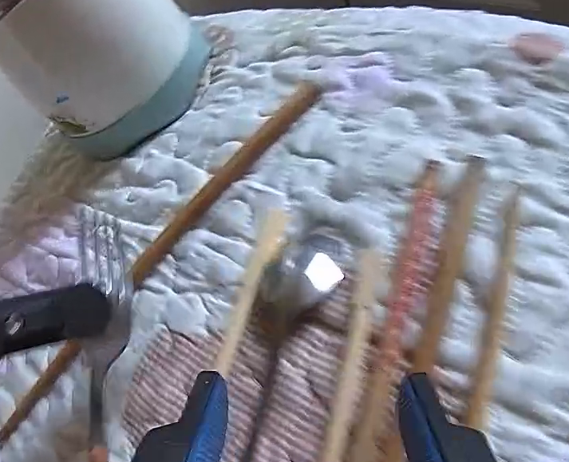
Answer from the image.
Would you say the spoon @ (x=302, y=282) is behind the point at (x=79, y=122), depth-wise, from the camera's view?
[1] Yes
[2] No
[2]
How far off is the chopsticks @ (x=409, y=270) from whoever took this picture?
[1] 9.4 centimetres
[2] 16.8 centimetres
[2]
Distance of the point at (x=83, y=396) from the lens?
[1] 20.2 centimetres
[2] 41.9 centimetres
[1]
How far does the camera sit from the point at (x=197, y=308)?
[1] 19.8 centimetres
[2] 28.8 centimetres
[1]
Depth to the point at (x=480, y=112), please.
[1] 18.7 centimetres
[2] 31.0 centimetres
[1]
